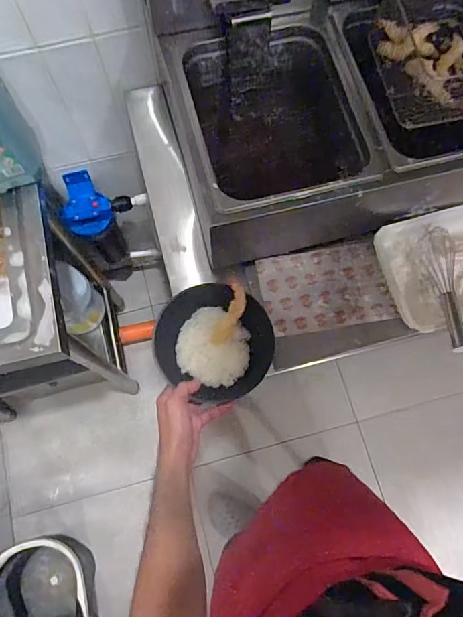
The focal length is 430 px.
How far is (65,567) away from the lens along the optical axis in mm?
1345

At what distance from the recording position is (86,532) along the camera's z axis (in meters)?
1.410

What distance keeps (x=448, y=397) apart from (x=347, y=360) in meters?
0.339

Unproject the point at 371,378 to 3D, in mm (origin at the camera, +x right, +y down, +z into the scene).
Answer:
(486, 252, 1474)

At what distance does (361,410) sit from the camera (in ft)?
5.039

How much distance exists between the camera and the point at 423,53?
0.742 metres

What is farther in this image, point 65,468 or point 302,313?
point 65,468

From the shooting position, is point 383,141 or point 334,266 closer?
point 383,141

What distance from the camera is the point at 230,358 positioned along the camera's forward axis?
68.0 cm

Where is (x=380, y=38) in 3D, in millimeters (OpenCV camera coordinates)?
(250, -447, 752)

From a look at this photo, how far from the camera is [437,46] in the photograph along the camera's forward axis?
76.2 centimetres

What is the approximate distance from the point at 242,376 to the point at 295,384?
2.997 feet

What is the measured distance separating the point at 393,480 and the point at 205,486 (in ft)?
2.273

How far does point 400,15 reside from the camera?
0.738 metres

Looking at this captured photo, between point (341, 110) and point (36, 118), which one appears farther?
point (36, 118)

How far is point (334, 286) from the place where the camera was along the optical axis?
784 mm

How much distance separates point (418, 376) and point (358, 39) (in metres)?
0.992

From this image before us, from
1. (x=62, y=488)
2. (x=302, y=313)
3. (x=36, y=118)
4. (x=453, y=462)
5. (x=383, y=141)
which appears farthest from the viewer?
(x=62, y=488)

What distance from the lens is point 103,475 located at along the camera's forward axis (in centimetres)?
163.9

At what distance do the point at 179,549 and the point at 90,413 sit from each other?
1286mm

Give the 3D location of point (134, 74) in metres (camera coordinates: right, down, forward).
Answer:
(-0.200, -0.477, 0.918)

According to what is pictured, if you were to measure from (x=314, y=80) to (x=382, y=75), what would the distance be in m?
0.112

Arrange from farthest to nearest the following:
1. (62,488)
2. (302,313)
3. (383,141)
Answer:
(62,488) → (302,313) → (383,141)
